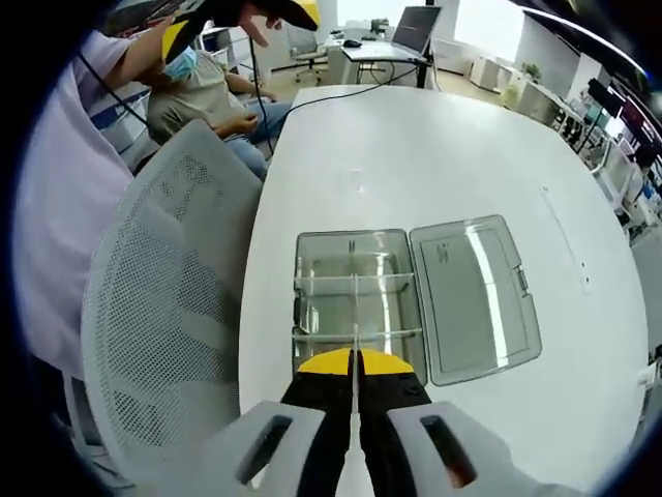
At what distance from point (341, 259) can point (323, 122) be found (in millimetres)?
346

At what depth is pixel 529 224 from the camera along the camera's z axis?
0.293 meters

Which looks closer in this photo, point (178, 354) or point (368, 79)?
point (178, 354)

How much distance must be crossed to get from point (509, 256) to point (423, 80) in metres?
0.906

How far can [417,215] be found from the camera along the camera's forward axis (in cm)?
29.6

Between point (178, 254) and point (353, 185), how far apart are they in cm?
26.4

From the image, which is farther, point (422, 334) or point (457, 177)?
point (457, 177)

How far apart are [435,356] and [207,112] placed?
1.011 m

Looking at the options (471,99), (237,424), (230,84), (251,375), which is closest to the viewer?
(237,424)

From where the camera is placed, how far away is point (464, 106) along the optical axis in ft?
1.720

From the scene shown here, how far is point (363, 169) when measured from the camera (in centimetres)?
34.4

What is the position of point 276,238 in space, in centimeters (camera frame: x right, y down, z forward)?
(-9.6, -2.0, 28.2)

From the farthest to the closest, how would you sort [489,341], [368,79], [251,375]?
1. [368,79]
2. [251,375]
3. [489,341]

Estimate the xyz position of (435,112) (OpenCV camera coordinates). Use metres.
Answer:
(0.240, -0.385, 0.471)

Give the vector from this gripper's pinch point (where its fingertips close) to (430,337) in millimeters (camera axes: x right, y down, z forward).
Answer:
(64, 21, 52)

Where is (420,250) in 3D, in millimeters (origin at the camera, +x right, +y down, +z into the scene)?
(78, -3, 227)

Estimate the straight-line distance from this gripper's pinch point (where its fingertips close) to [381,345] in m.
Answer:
0.098

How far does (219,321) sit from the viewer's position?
231 millimetres

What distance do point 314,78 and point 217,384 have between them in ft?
12.554

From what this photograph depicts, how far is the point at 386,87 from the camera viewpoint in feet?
1.834

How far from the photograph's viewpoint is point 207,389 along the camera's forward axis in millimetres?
177

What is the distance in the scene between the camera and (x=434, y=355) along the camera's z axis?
0.556ft

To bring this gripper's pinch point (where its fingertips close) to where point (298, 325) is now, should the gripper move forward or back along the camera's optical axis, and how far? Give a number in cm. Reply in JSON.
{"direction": "forward", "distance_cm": 5.9}

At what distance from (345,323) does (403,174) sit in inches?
9.95

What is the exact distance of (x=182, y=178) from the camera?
207 millimetres

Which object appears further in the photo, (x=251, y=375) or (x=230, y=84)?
(x=230, y=84)

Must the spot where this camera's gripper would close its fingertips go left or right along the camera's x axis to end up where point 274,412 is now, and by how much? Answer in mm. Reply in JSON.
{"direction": "left", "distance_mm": 35}
